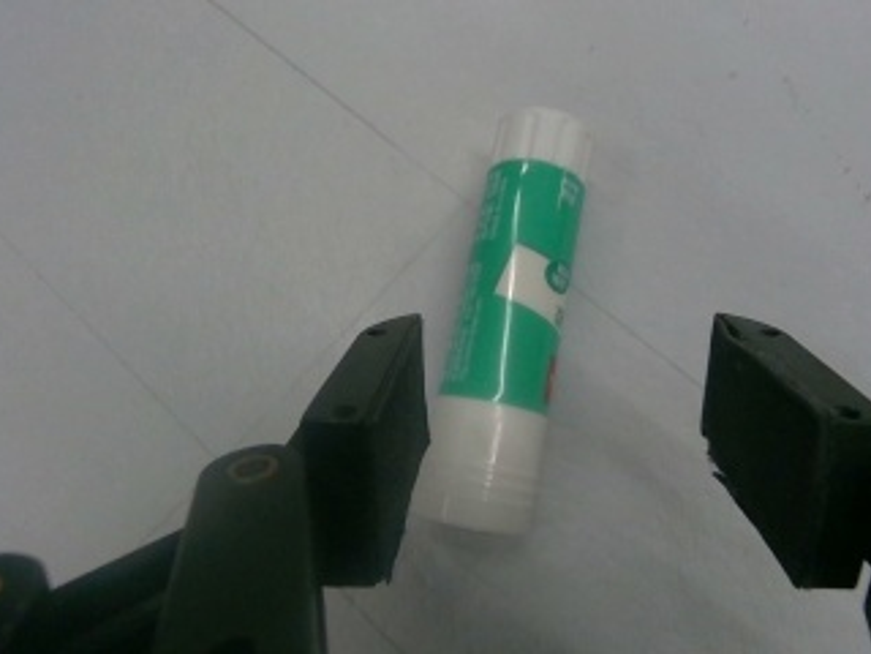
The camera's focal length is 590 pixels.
Width-wise, the glue stick comes in at 2.2 centimeters.
Seen from the camera, the glue stick lies at a depth of 11.8 centimeters.
The true length of the glue stick, not its pixel size, is 9.5 centimeters.
